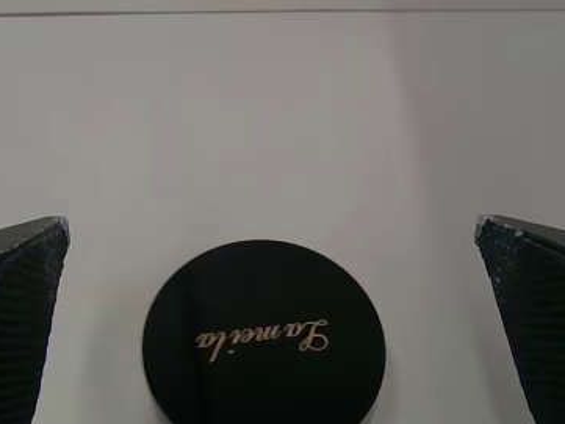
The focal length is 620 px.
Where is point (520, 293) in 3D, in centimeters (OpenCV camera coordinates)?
(3.4, 1.2, 9.4)

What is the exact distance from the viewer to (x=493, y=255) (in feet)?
0.337

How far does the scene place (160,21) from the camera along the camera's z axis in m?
0.282

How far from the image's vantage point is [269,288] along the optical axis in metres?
0.149

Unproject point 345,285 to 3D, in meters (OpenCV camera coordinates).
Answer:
(0.014, 0.017, 0.150)

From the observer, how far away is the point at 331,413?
0.438 feet

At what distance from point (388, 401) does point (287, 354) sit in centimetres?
3.4

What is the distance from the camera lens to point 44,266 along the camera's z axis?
8.7 cm

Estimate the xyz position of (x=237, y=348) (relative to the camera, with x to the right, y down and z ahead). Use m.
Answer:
(-0.011, 0.031, 0.141)

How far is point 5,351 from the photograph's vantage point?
72mm

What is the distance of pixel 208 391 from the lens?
135 millimetres

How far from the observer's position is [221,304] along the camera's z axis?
0.146 meters

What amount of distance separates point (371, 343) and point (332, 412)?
1.8cm

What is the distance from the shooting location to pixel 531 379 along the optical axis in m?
0.092

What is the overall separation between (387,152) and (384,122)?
1.6 centimetres

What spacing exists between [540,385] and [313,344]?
0.061m

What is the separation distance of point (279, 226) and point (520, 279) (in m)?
0.109
